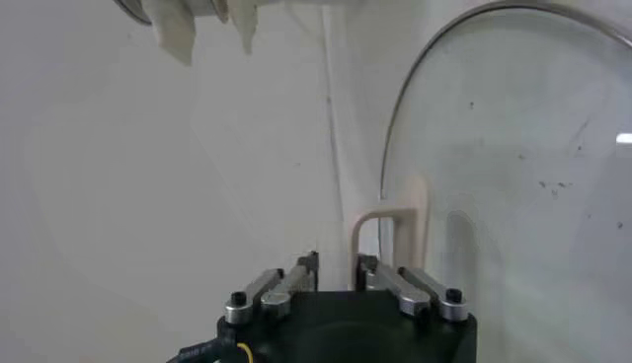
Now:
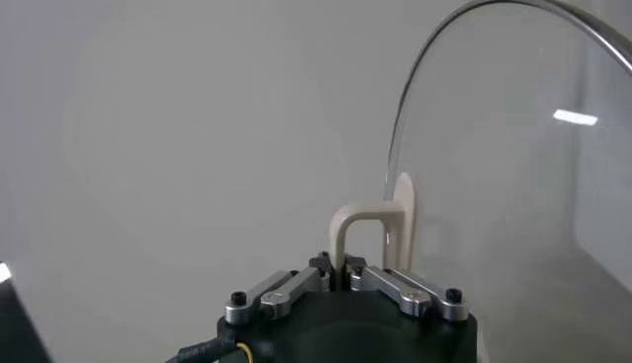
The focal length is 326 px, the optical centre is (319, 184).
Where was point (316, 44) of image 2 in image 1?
[80, 95]
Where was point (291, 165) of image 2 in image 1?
[58, 226]
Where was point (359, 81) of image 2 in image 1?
[133, 135]
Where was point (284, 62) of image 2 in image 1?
[41, 111]
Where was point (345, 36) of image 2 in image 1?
[113, 89]
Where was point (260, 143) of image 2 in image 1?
[13, 201]
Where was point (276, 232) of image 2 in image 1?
[41, 308]
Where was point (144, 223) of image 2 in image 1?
out of view
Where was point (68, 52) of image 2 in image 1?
out of view
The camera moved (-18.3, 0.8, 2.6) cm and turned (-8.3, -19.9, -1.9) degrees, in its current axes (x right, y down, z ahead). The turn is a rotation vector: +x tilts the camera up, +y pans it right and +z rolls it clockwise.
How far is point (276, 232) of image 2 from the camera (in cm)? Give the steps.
Match in image 1: (41, 308)
Lens distortion: small
Without the rotation = (41, 308) rotated by (8.3, 19.9, 1.9) degrees = (200, 233)
Shift in x = 200 − 276 = -76 px
Pixels from centre = 200 − 319 = -119 px
Depth = (focal length × move right − pixels from centre × move ahead) ÷ shift = (326 × (-18.3) − (-119) × 2.6) ÷ (-76) = (-5965.8 − (-309.4)) ÷ (-76) = -5656.4 ÷ (-76) = 74.4 cm
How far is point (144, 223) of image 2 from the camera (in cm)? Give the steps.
Match in image 1: out of view, so can't triangulate
Estimated depth ≈ 79.0 cm
